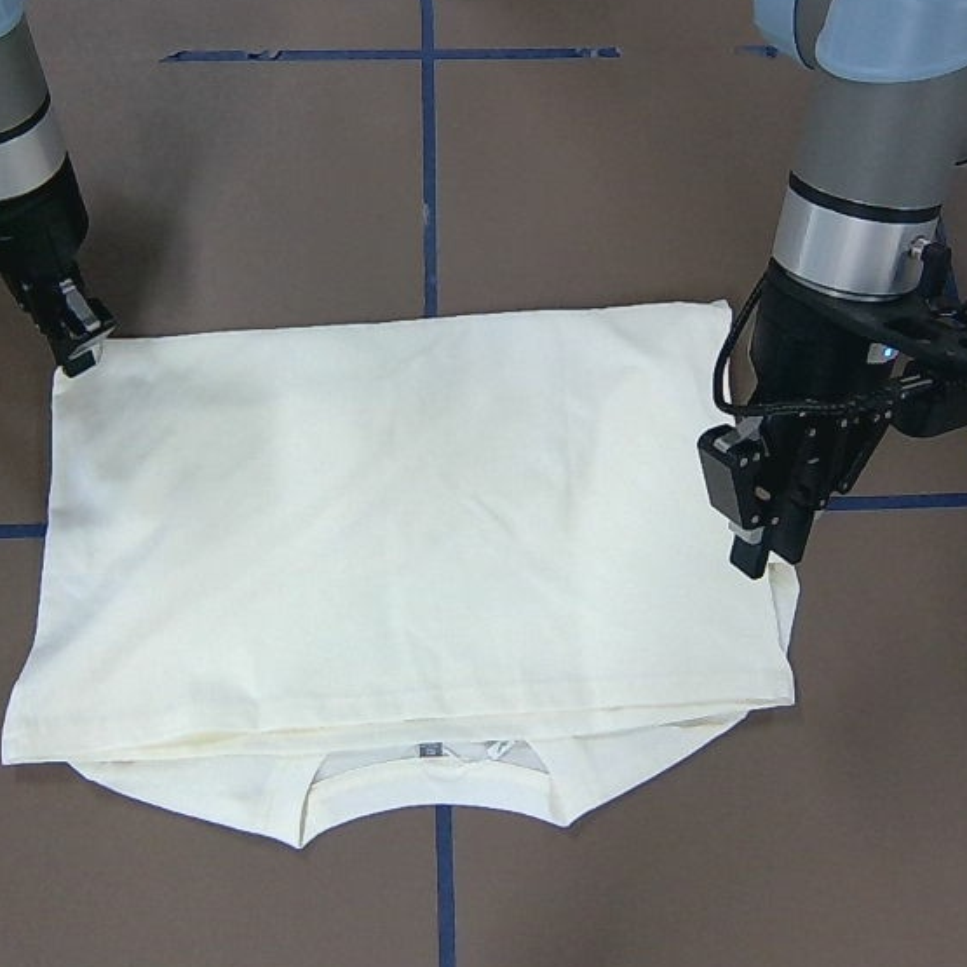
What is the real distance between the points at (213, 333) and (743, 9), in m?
0.527
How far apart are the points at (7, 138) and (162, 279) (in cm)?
24.2
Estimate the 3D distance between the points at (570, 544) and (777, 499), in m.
0.203
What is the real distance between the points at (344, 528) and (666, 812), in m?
0.278
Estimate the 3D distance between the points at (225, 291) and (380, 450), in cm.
17.8
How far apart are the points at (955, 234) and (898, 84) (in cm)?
45.6
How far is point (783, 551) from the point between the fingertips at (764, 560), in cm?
1.4
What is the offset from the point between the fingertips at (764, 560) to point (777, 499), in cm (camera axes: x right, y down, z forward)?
-0.1, -4.1, -4.4
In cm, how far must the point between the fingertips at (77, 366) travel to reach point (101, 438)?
6.3
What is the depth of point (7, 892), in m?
0.725
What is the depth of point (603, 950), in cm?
72.5
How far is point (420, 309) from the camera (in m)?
0.899
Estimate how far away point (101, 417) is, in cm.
83.7
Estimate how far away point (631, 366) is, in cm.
85.1
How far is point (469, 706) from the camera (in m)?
0.775
